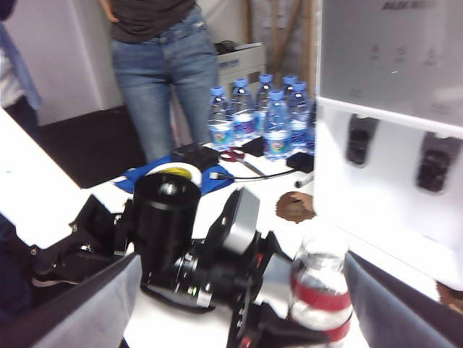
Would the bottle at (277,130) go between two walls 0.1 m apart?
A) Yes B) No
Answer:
A) Yes
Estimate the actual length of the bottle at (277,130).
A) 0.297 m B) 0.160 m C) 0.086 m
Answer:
B) 0.160 m
